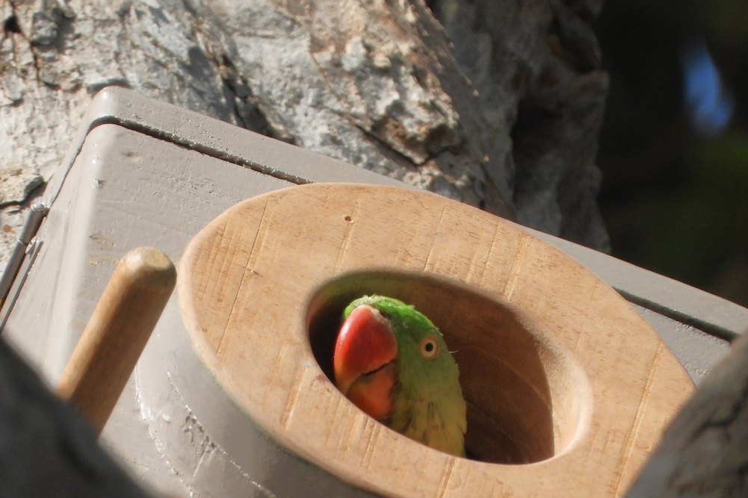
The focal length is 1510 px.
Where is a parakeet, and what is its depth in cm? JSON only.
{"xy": [400, 372], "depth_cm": 51.8}
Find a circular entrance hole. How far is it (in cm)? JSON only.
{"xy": [480, 355], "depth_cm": 52.7}
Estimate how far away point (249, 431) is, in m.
0.418
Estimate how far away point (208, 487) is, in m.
0.435
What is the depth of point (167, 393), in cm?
44.3
